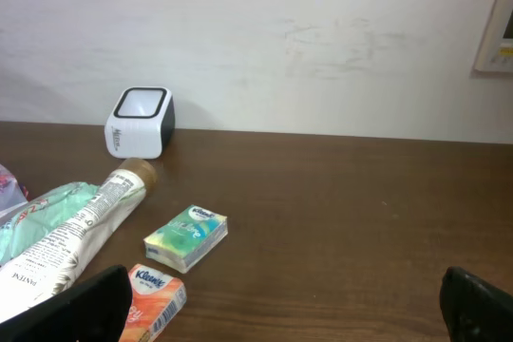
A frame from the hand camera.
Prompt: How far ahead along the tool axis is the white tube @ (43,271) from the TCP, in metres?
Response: about 0.131 metres

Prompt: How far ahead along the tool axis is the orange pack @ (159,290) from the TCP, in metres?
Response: about 0.124 metres

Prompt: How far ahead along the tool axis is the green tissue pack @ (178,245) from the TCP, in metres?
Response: about 0.173 metres

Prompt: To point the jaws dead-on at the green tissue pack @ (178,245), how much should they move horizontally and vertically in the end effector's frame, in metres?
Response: 0.104 metres to the left / 0.123 metres down

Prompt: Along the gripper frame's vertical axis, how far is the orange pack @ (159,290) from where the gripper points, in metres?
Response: 0.132 metres down

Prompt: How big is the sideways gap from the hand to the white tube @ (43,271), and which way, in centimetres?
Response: 20.9 centimetres to the left

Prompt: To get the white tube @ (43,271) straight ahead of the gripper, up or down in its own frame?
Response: down

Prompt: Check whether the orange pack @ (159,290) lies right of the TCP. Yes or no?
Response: no

